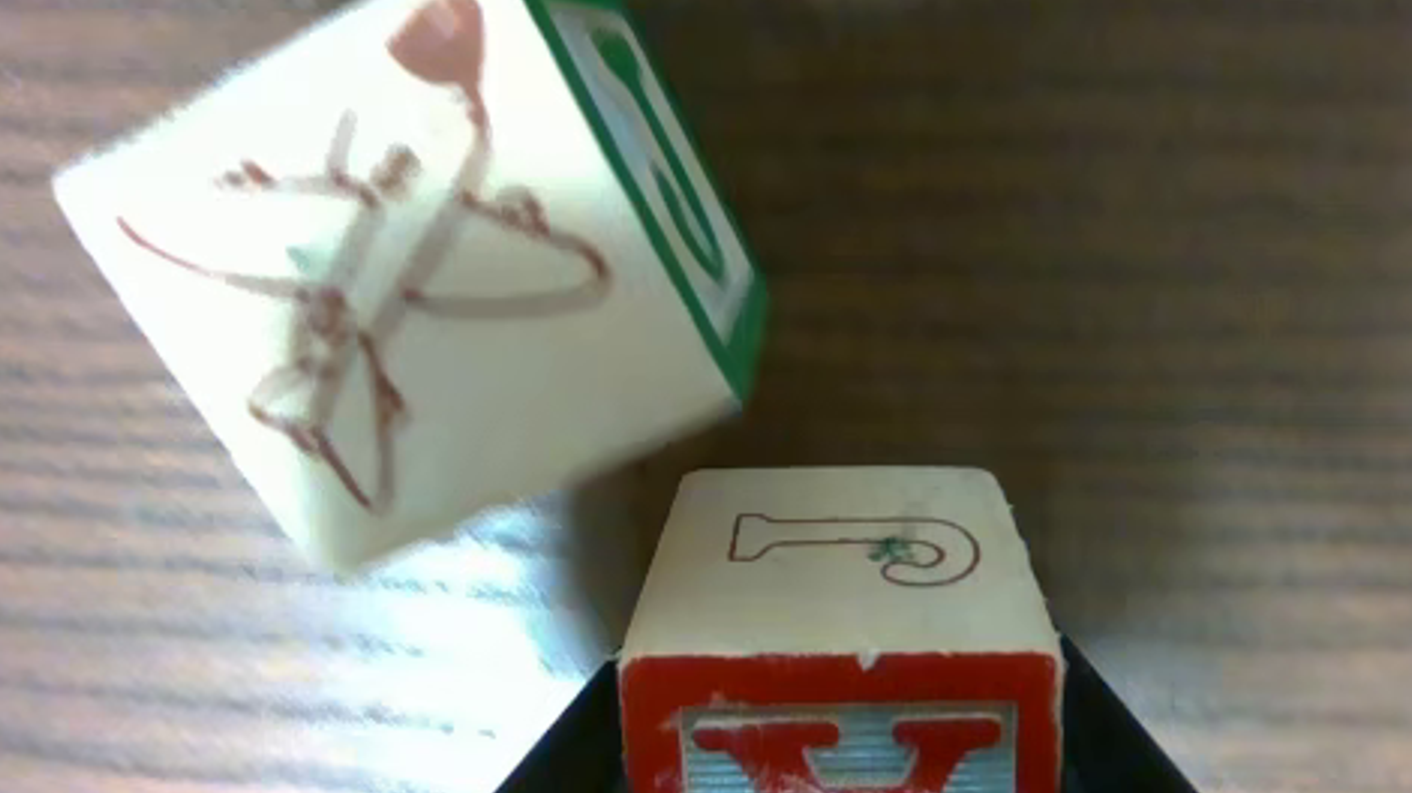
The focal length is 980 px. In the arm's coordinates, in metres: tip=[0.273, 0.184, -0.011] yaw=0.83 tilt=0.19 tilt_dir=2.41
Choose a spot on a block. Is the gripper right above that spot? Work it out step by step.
Block: at (842, 668)
Where the gripper would land: (827, 711)
Error right in the picture ≈ 0.001 m
Error up in the picture ≈ 0.020 m
Picture right, in the arm's axes = (cos(yaw), sin(yaw)) = (cos(0.83), sin(0.83)) = (0.675, 0.738)
Picture up, in the arm's axes = (-sin(yaw), cos(yaw)) = (-0.738, 0.675)
Move = error right × picture right + error up × picture up = 0.001 × (0.675, 0.738) + 0.020 × (-0.738, 0.675) = (-0.014, 0.014) m
Target = tip + move = (0.273, 0.184) + (-0.014, 0.014) = (0.259, 0.198) m
Distance to move = √((-0.014)² + 0.014²) = 0.01980 m
Lined up (within 0.02 m)? 0.01980 < 0.02, so yes
